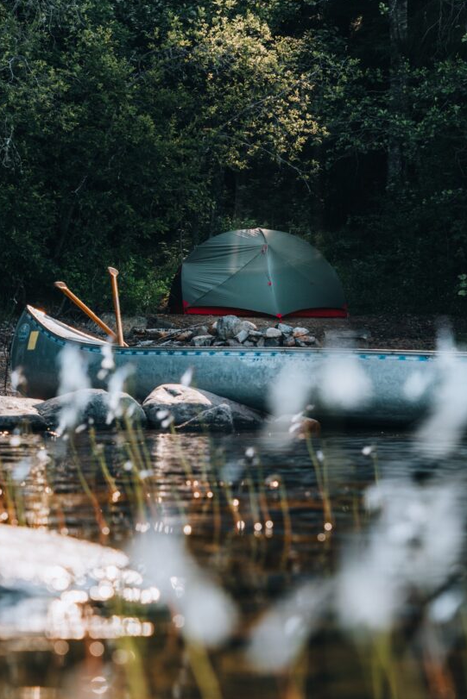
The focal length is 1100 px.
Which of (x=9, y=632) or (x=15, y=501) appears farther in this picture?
(x=15, y=501)

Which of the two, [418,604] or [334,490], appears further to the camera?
[334,490]

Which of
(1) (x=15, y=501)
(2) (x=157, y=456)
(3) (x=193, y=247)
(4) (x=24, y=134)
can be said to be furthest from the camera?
(3) (x=193, y=247)

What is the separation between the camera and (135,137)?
21345 millimetres

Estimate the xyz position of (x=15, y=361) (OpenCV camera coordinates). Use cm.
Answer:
(-267, 15, 1351)

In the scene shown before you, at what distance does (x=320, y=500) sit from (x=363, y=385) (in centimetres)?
470

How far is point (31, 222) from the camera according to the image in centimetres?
2091

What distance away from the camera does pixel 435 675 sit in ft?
13.5

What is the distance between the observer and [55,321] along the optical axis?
1390 cm

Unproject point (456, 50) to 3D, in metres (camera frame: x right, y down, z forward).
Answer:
(4.73, -6.36, 23.43)

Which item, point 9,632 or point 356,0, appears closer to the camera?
point 9,632

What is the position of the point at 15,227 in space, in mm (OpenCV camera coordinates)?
(-4085, -2285, 20690)

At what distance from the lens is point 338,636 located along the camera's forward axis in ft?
15.0

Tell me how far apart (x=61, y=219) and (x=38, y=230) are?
1238 mm

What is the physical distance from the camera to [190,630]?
4.63 meters

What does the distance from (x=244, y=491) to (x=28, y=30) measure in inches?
541

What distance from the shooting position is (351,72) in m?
25.1

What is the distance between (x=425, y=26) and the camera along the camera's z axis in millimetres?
24688

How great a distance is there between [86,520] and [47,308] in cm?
1499

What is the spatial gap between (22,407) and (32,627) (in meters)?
7.49

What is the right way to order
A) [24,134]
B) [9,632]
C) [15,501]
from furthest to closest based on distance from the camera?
[24,134] > [15,501] > [9,632]

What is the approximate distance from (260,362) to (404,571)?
7.07 metres

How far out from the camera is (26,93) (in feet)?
64.1
